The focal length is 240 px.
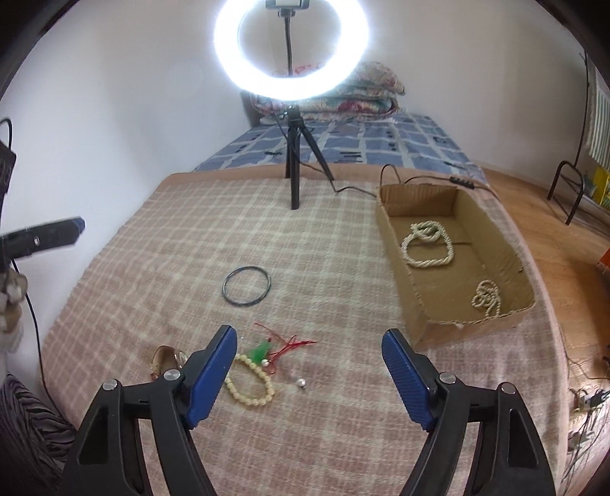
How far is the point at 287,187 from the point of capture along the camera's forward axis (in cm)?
50.5

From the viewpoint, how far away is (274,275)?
0.330 meters

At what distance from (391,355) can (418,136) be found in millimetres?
1020

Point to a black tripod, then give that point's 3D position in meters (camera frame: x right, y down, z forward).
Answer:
[295, 164], at (-0.021, -0.194, 0.421)

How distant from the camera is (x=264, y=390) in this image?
222 millimetres

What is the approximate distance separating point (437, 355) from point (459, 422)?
209 millimetres

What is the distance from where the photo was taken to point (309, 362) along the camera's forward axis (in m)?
0.238

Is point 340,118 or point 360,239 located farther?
point 340,118

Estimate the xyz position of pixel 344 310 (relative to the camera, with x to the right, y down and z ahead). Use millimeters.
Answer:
(46, 54, 277)

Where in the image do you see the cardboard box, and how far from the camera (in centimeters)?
(431, 324), 18.5 centimeters

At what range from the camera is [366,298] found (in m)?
0.285

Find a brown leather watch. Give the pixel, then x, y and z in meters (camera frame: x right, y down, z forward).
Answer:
(165,360), at (-0.184, 0.124, 0.249)

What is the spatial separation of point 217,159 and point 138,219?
1.316 ft

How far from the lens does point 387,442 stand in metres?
0.168

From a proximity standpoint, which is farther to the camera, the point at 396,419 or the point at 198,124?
the point at 198,124

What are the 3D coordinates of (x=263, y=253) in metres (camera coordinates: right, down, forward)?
(-0.067, -0.019, 0.363)

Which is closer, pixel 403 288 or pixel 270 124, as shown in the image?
pixel 403 288

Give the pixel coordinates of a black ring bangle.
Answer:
(248, 285)

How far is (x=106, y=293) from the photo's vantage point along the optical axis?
1.107 feet

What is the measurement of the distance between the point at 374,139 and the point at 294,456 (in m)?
0.924

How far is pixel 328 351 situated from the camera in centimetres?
24.4

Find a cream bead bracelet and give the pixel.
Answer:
[252,380]
